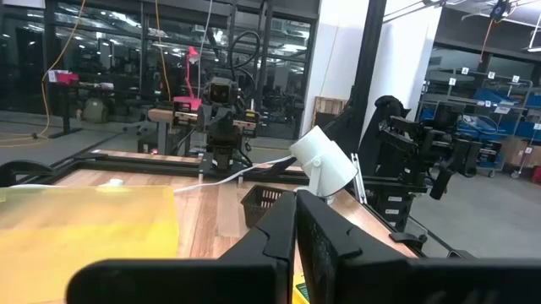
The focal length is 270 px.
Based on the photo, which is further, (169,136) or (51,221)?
(169,136)

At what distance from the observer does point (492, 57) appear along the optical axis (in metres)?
4.643

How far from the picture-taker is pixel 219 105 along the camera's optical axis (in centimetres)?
58.2

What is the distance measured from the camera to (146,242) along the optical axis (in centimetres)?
43.1

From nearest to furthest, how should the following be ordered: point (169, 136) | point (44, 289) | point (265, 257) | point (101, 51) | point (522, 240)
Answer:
point (265, 257), point (44, 289), point (169, 136), point (522, 240), point (101, 51)

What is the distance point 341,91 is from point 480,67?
237.9 cm

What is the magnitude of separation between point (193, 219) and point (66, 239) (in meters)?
0.196

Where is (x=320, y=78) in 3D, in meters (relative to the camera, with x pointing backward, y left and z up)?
(-4.738, -0.838, 1.318)

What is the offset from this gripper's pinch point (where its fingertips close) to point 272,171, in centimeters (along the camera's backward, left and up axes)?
(-67.8, 0.9, -2.9)

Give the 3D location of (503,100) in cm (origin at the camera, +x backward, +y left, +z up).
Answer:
(-467.8, -399.1, 95.1)

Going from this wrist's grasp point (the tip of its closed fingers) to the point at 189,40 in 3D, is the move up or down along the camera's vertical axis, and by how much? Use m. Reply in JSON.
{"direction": "up", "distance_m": 1.787}

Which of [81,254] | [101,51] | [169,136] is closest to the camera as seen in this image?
[81,254]

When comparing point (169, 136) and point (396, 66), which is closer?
point (169, 136)

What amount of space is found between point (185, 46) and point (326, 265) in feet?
15.334

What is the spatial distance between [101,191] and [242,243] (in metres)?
0.487

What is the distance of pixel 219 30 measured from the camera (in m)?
4.185

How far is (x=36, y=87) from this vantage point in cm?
409.3

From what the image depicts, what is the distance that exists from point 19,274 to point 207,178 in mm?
443

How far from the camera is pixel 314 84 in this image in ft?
15.597

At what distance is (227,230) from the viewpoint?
1.634ft

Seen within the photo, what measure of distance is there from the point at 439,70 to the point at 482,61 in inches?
31.10

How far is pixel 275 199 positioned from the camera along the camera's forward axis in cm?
59.3

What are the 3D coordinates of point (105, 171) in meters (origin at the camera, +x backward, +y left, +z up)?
(-0.706, 0.434, -0.041)

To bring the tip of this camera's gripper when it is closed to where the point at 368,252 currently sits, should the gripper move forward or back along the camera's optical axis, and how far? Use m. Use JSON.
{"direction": "back", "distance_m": 0.050}

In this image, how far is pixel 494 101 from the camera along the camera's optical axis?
4.690 meters

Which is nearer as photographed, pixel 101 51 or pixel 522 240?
pixel 522 240

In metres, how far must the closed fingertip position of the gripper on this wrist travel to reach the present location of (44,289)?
0.370
